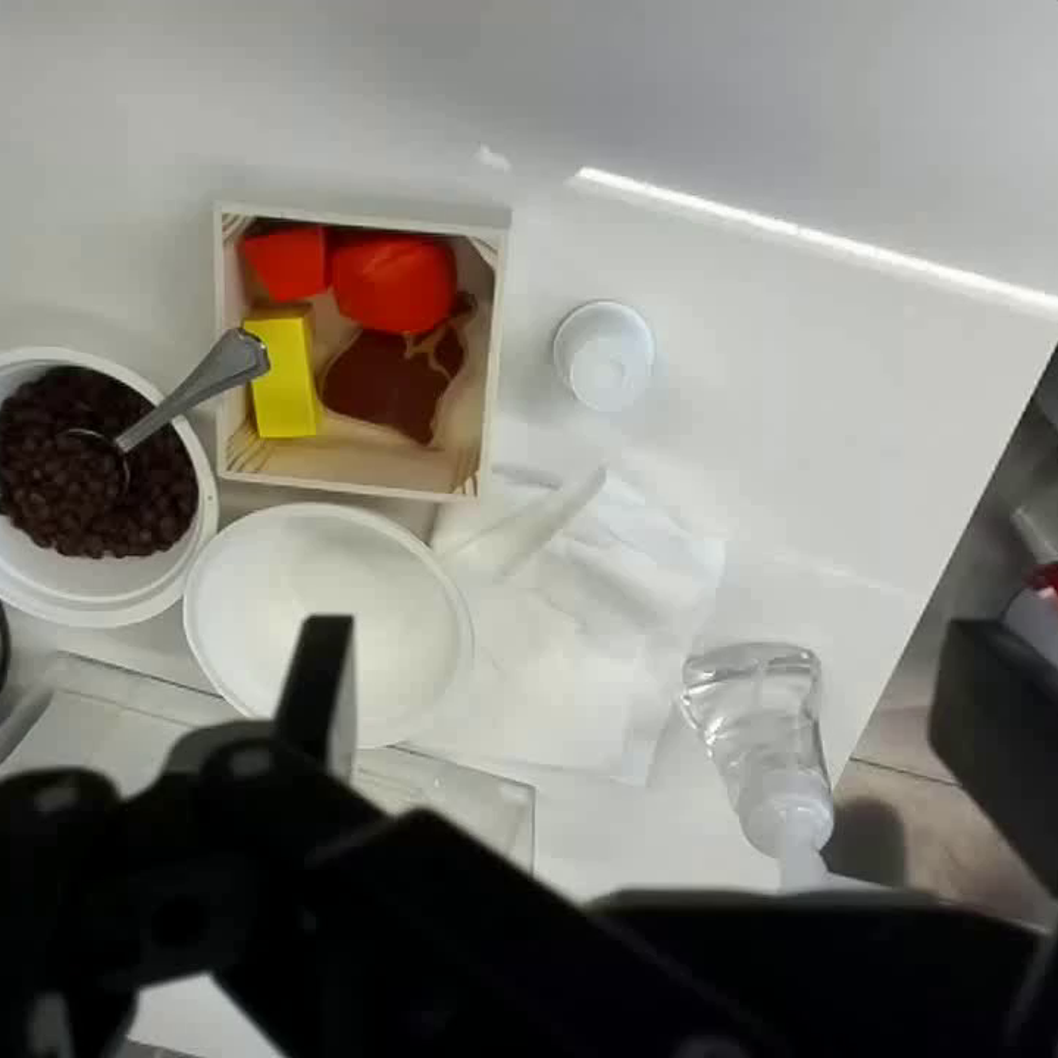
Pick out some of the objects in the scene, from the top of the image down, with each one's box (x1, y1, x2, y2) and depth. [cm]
- wooden box: [213, 198, 510, 501], 55.4 cm
- white plastic cap: [553, 301, 655, 413], 51.4 cm
- yellow block: [244, 309, 320, 438], 53.1 cm
- metal spoon: [62, 328, 270, 494], 50.0 cm
- white napkin: [416, 464, 724, 785], 59.7 cm
- white bowl: [184, 504, 473, 748], 56.9 cm
- clear plastic bottle: [680, 642, 833, 889], 58.7 cm
- white plastic cap: [739, 769, 835, 888], 49.9 cm

